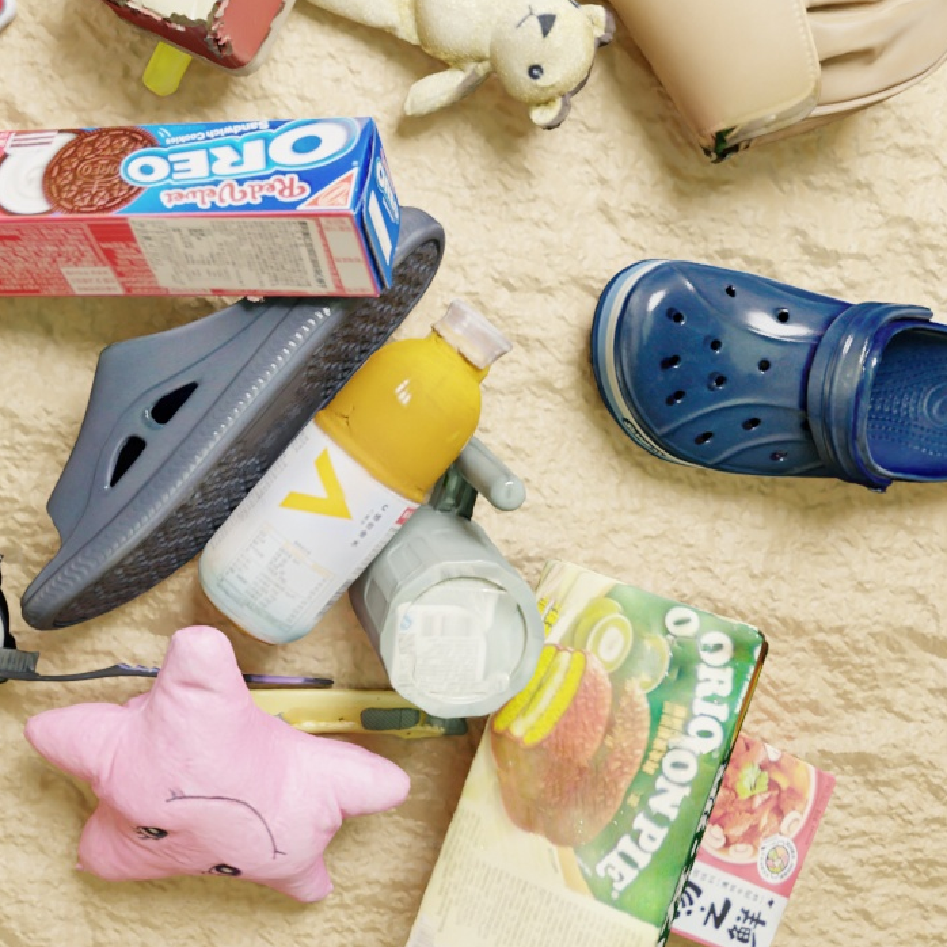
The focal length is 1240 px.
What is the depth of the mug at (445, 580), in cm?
62.0
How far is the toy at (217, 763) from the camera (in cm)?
63.9
